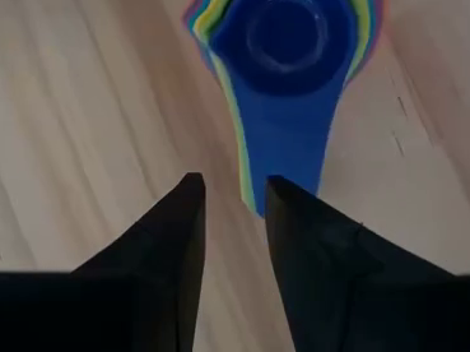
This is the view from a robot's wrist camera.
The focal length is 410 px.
Prompt: Tell me if the tool tip is pointed at the innermost navy cup located at 283,38 with no more than 2 centimetres of miss.
Response: nope

Prompt: Does the TCP fall short of the innermost navy cup located at 283,38 after 3.6 centimetres along its heading?
Response: yep

